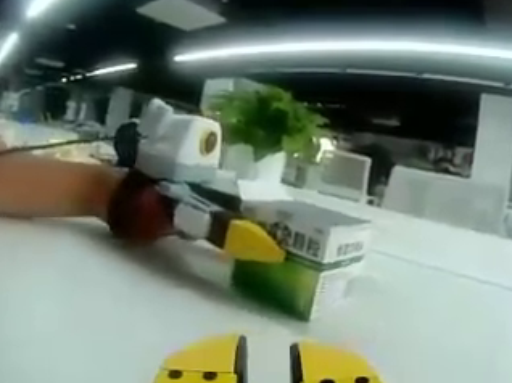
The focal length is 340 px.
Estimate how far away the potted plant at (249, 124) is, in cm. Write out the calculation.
Actual size ~ 28.6 cm
Edge pixels: (213, 100), (294, 155)
Size in the image = sqrt((294 - 213)**2 + (155 - 100)**2) = 98 px
Distance = focal length * actual size / size in the image = 340 * 28.6 / 98 = 99.2 cm
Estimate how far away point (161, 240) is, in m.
0.37
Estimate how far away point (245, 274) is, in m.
0.28
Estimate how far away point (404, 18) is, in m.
3.28
